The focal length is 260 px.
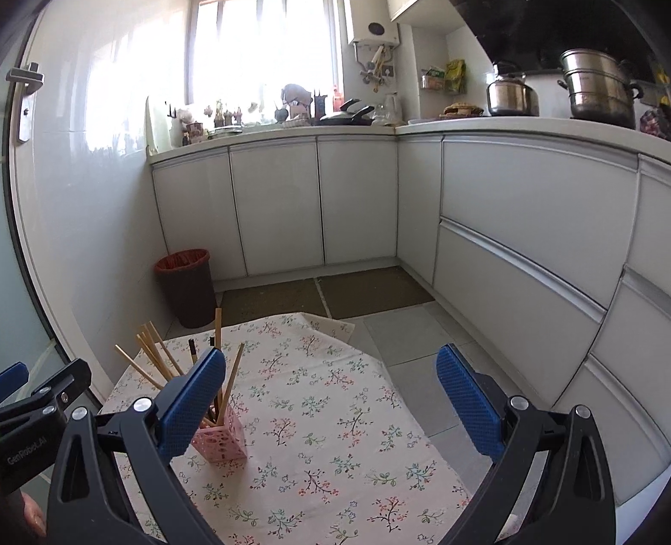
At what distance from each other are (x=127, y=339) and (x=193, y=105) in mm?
1496

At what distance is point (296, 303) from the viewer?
121.2cm

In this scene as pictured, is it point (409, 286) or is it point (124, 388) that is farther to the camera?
point (409, 286)

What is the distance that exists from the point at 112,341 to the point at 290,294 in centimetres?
86.1

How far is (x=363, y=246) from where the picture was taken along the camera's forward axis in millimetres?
1384

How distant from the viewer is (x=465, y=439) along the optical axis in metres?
0.540

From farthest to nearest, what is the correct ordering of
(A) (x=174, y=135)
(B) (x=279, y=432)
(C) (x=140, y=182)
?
(A) (x=174, y=135) > (C) (x=140, y=182) > (B) (x=279, y=432)

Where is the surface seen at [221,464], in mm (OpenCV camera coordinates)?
(-177, 300, 301)

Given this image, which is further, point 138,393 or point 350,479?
point 138,393

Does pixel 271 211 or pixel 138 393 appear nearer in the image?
pixel 138 393

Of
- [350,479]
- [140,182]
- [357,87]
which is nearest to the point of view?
[350,479]

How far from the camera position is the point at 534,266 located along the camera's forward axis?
1.795 ft

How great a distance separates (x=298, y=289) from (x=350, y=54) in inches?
63.16

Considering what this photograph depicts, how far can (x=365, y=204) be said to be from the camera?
1.279 metres

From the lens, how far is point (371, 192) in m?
1.260

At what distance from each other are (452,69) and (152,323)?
2118mm

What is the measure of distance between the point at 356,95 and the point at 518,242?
1.487m

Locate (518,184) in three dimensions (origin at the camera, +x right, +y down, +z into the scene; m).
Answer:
(0.488, -0.236, 0.546)

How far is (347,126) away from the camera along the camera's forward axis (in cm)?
108.8

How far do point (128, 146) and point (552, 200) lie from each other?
1.422 metres

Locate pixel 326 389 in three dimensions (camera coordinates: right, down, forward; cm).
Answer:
(-1.5, 21.5, 45.1)

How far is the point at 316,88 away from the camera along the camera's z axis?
58.73 inches

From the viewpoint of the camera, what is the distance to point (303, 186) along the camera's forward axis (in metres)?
1.175
